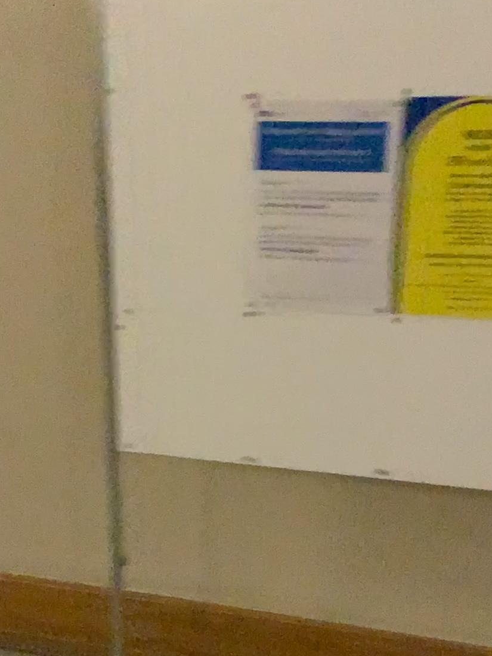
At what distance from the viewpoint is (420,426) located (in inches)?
78.4

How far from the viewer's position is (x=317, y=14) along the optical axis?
6.15 ft

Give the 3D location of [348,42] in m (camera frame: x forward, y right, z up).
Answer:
(1.87, 0.20, 0.55)

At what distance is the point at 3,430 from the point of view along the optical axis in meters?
2.58

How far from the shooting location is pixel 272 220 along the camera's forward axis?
1.98m

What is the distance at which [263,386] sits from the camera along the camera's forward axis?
2.07 m

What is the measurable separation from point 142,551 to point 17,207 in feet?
3.20

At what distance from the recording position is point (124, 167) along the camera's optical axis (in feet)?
6.70

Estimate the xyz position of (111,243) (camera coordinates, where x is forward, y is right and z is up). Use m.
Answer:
(2.08, -0.30, 0.19)

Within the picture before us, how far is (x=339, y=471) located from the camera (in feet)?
6.78

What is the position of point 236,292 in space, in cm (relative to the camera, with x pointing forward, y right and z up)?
(203, -2, 8)

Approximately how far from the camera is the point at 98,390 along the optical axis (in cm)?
249

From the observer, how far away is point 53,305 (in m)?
2.46

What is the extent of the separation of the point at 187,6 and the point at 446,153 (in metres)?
0.59
